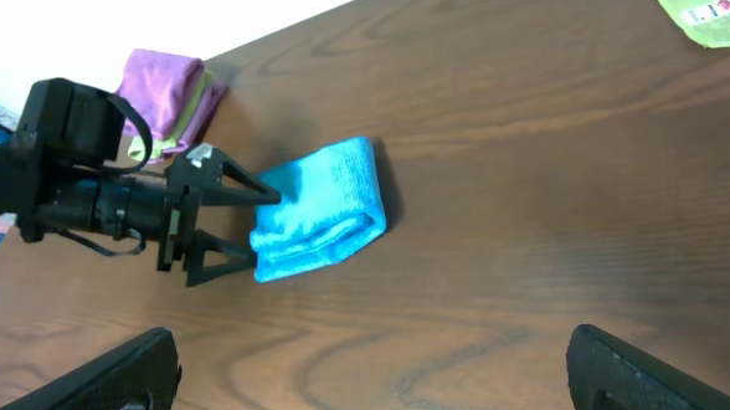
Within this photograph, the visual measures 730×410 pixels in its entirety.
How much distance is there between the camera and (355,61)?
55.9cm

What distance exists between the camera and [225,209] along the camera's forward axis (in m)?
0.524

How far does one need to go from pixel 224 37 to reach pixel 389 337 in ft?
2.168

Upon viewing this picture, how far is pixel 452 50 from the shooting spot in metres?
0.479

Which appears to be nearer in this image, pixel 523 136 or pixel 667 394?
pixel 667 394

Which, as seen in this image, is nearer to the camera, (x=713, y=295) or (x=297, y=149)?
(x=713, y=295)

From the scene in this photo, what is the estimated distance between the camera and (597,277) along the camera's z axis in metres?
0.287

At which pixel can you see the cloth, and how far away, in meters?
(327, 211), 0.383 meters

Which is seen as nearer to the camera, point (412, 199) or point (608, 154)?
point (608, 154)

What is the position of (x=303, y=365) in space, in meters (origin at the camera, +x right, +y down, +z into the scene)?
(-0.055, 0.144, 0.358)

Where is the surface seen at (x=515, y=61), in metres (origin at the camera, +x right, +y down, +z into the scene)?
(0.160, -0.152, 0.426)

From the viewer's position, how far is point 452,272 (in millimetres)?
340

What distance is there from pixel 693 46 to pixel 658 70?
33mm

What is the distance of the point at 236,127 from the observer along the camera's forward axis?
614 millimetres

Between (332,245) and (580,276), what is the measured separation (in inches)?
8.39

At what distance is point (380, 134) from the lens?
0.463m

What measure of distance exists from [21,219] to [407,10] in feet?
1.648

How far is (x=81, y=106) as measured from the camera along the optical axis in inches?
13.20
